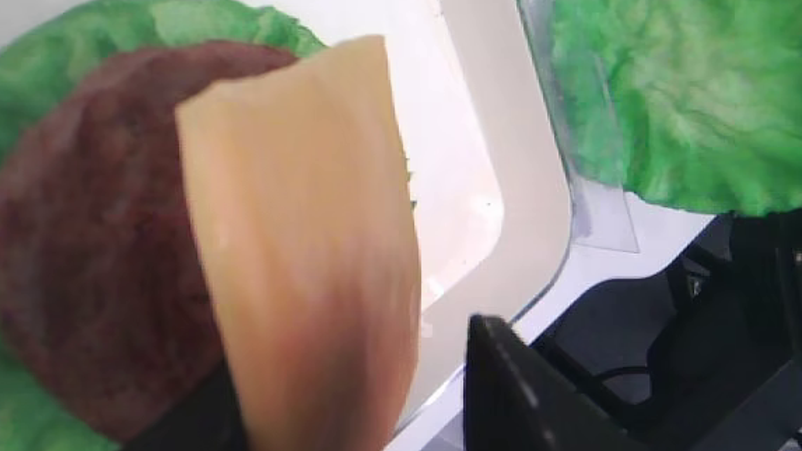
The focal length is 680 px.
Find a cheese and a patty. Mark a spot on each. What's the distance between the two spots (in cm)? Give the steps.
Cheese: at (294, 341), depth ~ 8.8 cm
Patty: at (91, 269), depth ~ 12.6 cm
Offset across the image ~ 4.2 cm
Depth offset = 12.6 - 8.8 = 3.8 cm
Distance = sqrt(offset across the image**2 + depth offset**2) = sqrt(4.2**2 + 3.8**2) = 5.7 cm
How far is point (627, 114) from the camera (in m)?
0.262
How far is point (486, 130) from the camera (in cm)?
24.0
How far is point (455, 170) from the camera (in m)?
0.236
